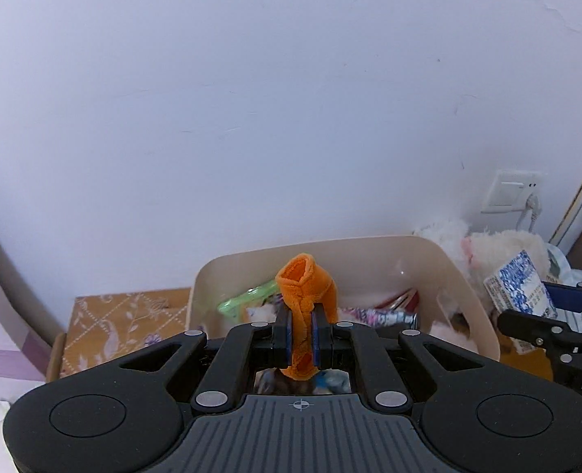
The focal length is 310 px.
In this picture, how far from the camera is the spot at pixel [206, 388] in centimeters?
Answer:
6.5 cm.
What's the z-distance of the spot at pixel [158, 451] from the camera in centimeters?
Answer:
4.2 cm.
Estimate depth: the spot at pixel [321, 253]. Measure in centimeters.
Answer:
36.4 cm.
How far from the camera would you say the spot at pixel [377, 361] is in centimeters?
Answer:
7.5 cm.
